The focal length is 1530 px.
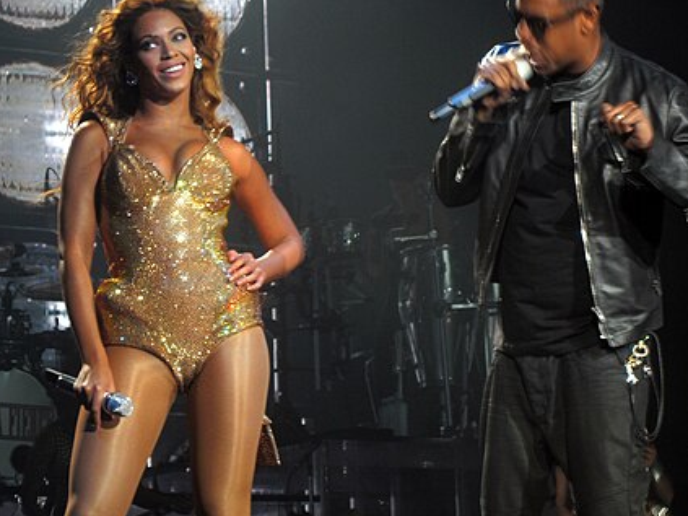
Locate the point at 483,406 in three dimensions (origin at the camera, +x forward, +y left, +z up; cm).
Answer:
(332, -30, -32)

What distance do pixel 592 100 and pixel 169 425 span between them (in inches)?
250

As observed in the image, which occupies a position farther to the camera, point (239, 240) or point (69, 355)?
point (239, 240)

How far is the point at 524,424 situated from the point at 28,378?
5.70m

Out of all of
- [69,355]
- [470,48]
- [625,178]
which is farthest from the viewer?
[470,48]

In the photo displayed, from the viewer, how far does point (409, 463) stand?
304 inches

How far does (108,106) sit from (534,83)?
1029 millimetres

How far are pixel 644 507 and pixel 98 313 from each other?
1292 millimetres

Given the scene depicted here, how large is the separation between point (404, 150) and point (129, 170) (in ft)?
22.3

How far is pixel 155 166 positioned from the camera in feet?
11.6

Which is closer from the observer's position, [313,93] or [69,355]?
[69,355]

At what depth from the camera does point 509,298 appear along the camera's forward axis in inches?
129

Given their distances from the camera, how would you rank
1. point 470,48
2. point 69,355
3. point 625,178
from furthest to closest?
point 470,48, point 69,355, point 625,178

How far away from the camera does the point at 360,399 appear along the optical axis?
9902 mm

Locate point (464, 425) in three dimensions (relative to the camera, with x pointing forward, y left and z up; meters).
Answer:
(8.15, -0.64, -0.89)

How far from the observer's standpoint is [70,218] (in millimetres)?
3503

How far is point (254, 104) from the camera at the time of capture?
10.9m

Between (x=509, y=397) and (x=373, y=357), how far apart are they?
250 inches

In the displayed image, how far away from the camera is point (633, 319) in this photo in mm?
3136

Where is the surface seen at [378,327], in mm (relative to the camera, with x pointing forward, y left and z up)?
(9701, -216, -442)

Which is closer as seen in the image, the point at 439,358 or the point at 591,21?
the point at 591,21

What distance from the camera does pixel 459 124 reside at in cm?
330

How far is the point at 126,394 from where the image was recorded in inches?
133
